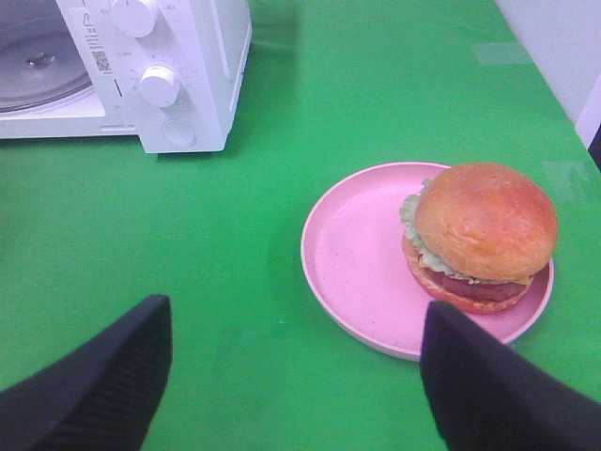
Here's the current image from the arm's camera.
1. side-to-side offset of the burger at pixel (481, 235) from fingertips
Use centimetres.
13.2 centimetres right
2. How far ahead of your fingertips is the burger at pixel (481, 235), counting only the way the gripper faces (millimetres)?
202 millimetres
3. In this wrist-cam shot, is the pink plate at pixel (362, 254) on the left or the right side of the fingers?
right
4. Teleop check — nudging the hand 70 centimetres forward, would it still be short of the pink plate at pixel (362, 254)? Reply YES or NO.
NO
